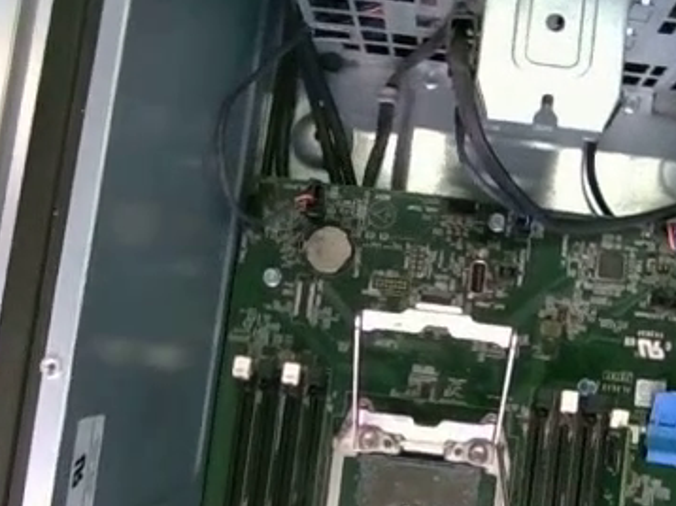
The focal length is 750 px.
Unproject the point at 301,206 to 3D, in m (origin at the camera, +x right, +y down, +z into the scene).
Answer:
(-0.015, -0.020, 0.336)

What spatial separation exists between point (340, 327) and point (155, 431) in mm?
91

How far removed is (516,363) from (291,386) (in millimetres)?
95

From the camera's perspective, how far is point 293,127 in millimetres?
360

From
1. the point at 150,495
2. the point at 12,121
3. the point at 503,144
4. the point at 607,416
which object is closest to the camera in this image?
the point at 150,495

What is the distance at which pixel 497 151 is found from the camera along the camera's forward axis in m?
0.343

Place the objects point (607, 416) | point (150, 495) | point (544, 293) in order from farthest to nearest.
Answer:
point (544, 293) > point (607, 416) > point (150, 495)

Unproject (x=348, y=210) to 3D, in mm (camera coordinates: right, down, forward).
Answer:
(5, -18, 334)

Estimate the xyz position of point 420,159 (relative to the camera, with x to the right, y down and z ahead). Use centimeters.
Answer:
(3.8, -4.3, 34.8)

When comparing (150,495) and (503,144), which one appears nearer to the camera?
(150,495)

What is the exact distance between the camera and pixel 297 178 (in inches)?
14.09

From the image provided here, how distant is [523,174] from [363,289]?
0.091m

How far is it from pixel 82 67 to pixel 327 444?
18.6 centimetres

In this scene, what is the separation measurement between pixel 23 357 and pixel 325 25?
0.201m

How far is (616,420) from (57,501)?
0.663 ft

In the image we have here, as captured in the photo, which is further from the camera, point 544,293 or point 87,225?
point 544,293

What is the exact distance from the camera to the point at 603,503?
299 millimetres

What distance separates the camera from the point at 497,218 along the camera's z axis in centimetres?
32.3

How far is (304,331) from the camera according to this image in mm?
328

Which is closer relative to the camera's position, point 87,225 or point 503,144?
point 87,225

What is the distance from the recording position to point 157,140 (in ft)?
0.820

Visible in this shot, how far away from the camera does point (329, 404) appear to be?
0.321 meters

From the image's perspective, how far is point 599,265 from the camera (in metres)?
0.315
